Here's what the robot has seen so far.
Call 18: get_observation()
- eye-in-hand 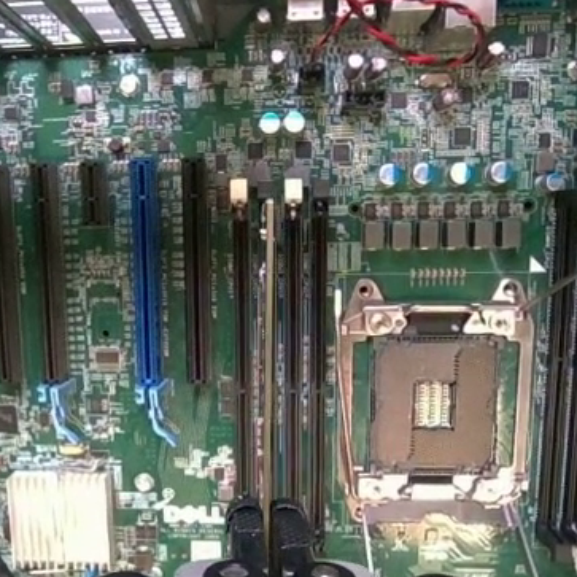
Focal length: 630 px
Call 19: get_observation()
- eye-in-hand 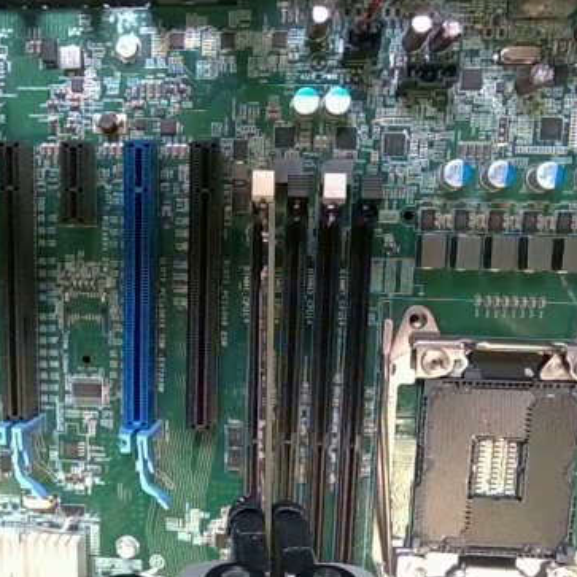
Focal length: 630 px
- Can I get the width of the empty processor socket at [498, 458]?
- The empty processor socket at [498, 458] is approximately 49 mm in width.
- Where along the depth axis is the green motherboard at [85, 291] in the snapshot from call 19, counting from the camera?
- From the look of it, the green motherboard at [85, 291] in the snapshot from call 19 is 207 mm from the camera.
